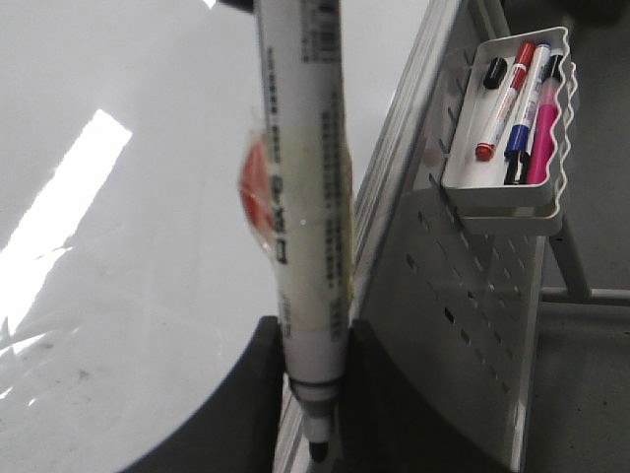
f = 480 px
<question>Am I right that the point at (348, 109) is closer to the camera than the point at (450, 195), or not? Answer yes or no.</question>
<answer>yes</answer>
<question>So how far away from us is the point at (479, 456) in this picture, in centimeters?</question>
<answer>about 6.5 cm</answer>
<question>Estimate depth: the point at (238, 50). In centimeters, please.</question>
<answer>about 26.9 cm</answer>
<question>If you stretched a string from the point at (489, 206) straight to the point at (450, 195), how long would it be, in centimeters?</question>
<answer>about 3.4 cm</answer>
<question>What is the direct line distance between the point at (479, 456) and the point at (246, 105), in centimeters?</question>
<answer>about 21.7 cm</answer>
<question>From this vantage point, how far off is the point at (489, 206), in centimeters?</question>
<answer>about 42.0 cm</answer>
